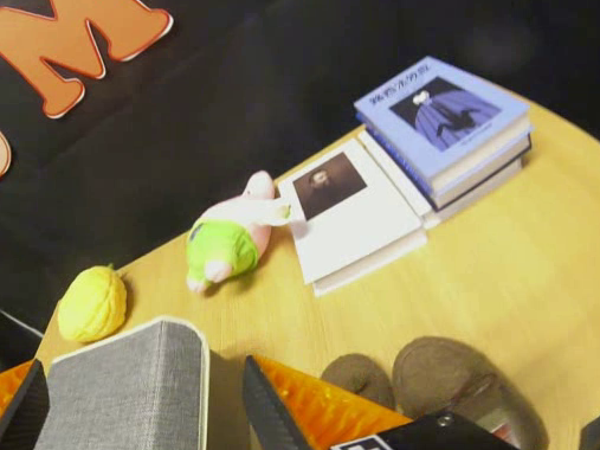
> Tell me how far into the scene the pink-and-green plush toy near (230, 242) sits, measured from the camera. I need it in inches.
About 20.6 inches from the camera.
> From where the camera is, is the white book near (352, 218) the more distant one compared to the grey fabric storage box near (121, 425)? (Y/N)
Y
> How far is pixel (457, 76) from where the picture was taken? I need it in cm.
Looks like 50.8 centimetres.
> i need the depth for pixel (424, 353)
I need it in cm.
Depth: 31.9 centimetres.
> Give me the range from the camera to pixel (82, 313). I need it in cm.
About 58.9 centimetres.
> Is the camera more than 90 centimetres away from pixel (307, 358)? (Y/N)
N
